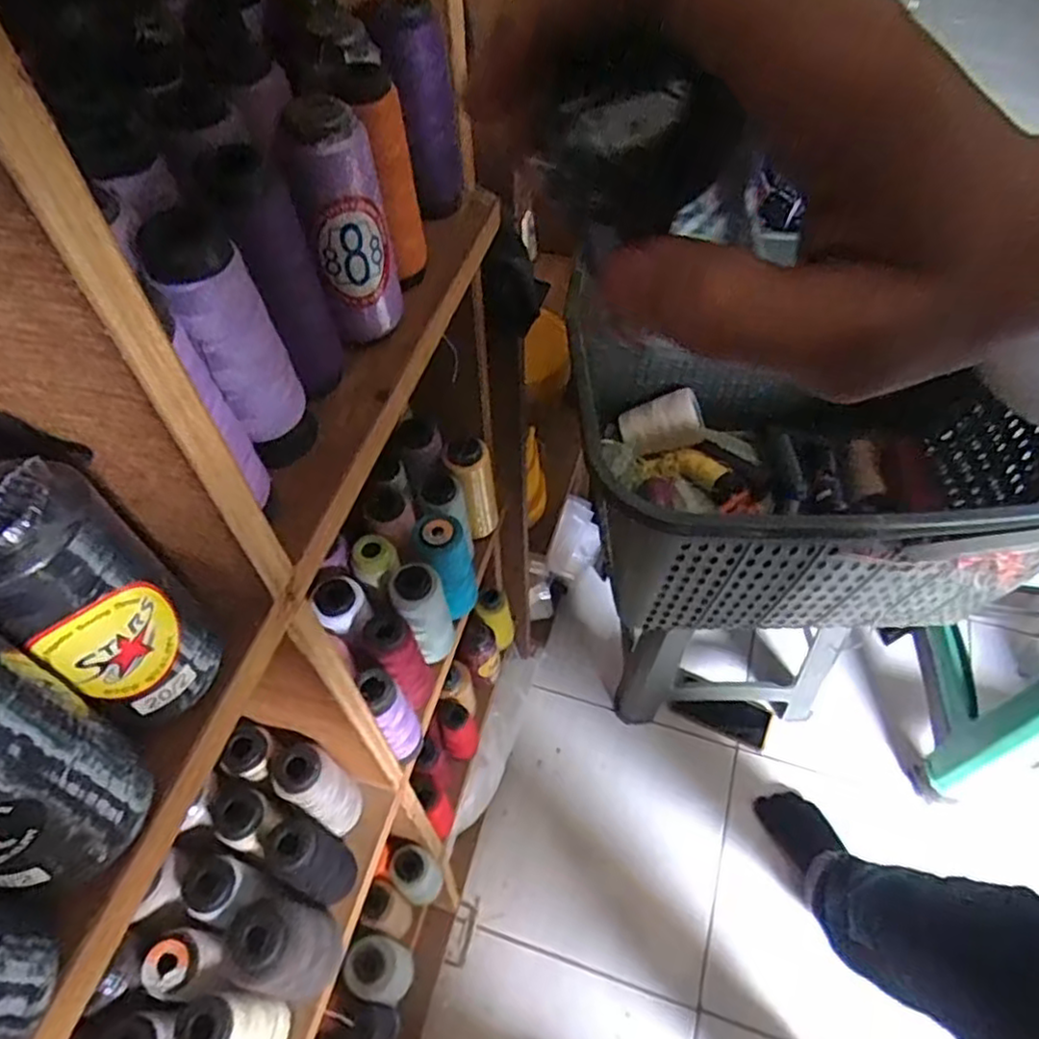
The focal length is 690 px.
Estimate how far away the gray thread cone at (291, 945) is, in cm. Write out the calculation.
Endpoints: (224, 951), (344, 951)
True size ≈ 7.8 cm
Size in pixels = 344 - 224 = 120 px
Distance = focal length × true size / size in pixels = 690 × 7.8 / 120 = 44.9 cm
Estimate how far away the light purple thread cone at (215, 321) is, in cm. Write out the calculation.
Endpoints: (155, 212), (307, 451)
True size ≈ 12.3 cm
Size in pixels = √((307 - 155)² + (451 - 212)²) = 283 px
Distance = focal length × true size / size in pixels = 690 × 12.3 / 283 = 30.0 cm
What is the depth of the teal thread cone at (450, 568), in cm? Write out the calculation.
Endpoints: (420, 519), (470, 612)
True size ≈ 9.3 cm
Size in pixels = √((470 - 420)² + (612 - 519)²) = 106 px
Distance = focal length × true size / size in pixels = 690 × 9.3 / 106 = 60.5 cm
